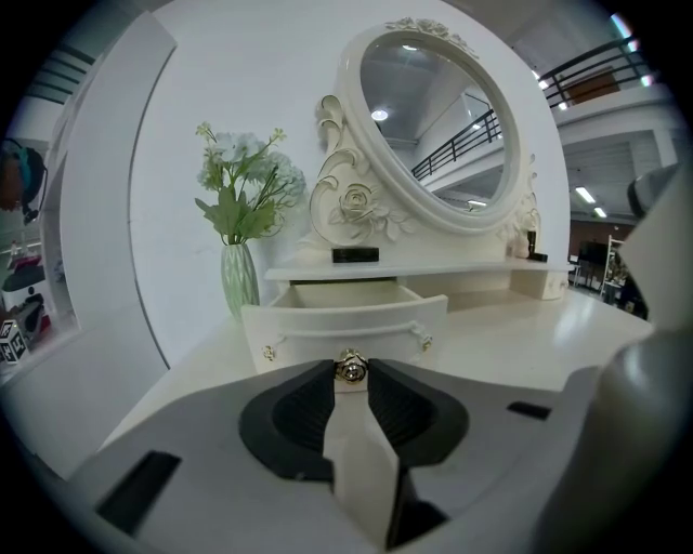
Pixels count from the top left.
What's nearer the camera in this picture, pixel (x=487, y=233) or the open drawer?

The open drawer

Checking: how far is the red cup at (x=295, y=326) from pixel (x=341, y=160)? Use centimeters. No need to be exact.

No red cup visible

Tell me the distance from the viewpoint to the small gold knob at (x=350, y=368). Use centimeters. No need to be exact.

11 centimeters

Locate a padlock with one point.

Not visible

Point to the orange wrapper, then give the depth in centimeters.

Not found

